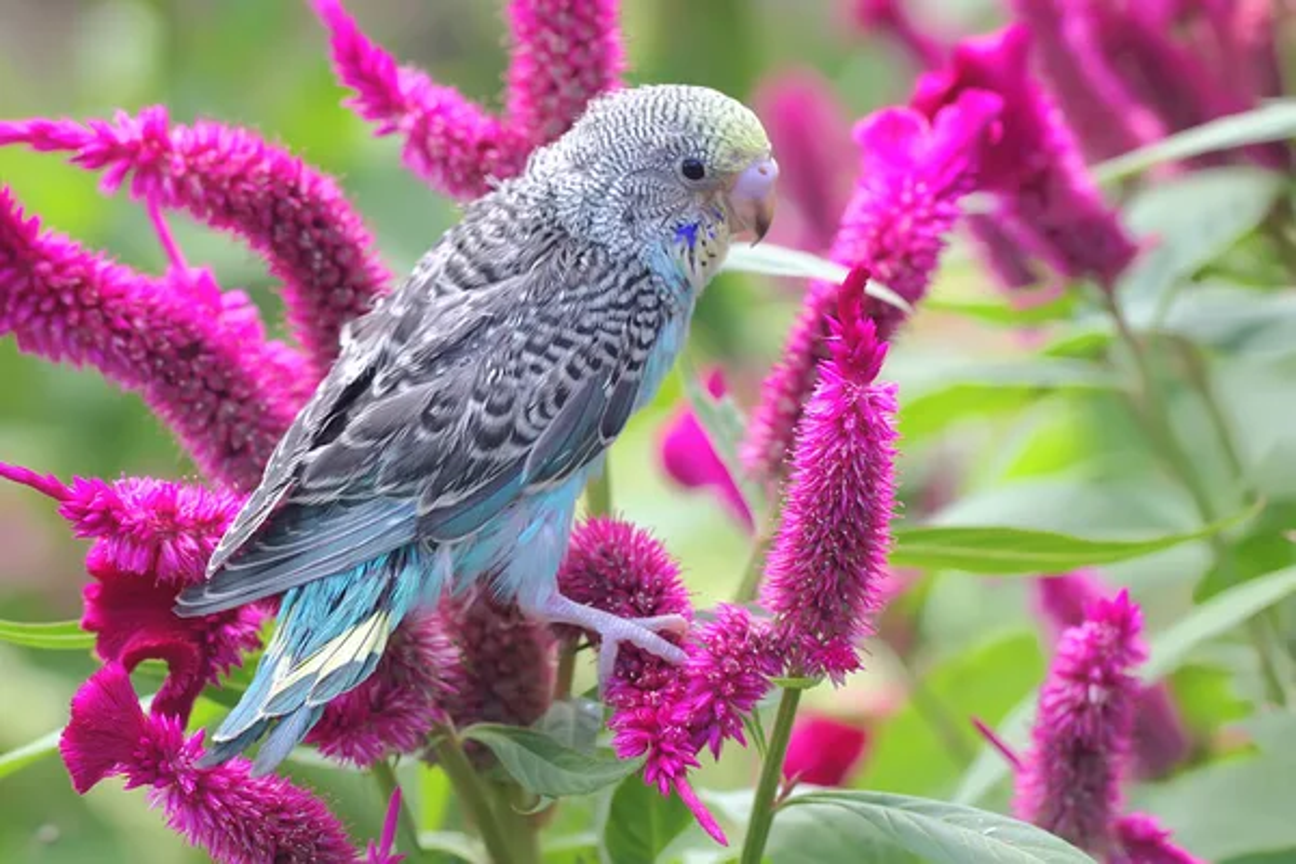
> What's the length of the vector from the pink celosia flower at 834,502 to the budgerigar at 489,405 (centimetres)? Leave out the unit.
9.0
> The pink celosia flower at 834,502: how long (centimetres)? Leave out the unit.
6.6
